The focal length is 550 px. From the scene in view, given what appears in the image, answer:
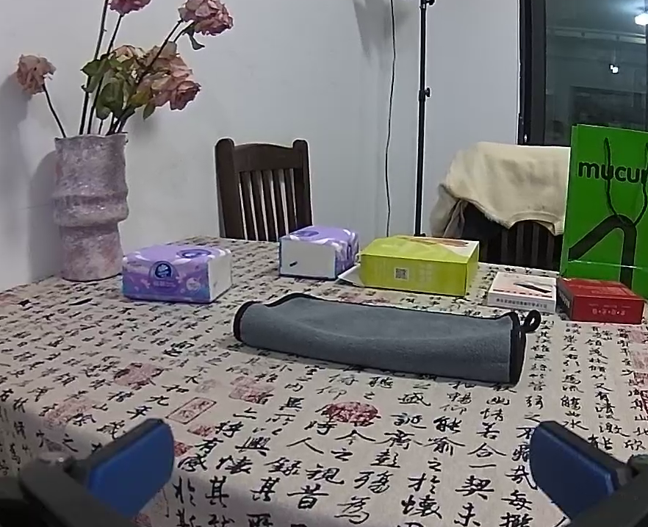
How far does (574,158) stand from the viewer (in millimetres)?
786

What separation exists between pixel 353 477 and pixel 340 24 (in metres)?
1.860

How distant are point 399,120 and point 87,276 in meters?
1.593

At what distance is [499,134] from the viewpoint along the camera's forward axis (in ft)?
7.136

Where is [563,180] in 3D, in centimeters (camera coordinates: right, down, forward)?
(74.2, -26.7, 157.4)

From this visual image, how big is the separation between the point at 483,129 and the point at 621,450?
202.2cm

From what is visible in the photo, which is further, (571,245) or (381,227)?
(381,227)

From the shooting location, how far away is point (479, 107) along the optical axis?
7.168 ft

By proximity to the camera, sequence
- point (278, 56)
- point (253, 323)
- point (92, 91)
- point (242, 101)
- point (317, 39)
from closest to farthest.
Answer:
point (253, 323), point (92, 91), point (242, 101), point (278, 56), point (317, 39)

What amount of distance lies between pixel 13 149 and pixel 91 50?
25.8 centimetres

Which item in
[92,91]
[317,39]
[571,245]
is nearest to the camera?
[92,91]

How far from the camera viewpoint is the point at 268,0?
1.455 metres

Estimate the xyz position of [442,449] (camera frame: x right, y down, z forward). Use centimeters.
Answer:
(8.6, 13.5, 37.4)

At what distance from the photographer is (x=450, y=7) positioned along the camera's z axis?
2153 mm

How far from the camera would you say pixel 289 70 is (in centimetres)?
161.4

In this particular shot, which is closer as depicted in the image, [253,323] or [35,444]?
[35,444]

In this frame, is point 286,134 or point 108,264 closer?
point 108,264

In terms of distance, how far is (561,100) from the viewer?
2172mm

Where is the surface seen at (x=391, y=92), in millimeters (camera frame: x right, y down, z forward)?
(272, -709, 2181)

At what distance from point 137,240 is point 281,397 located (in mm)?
770

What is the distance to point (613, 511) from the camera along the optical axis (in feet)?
0.215

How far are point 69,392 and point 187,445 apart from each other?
6.16 inches

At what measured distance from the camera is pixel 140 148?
1.094m
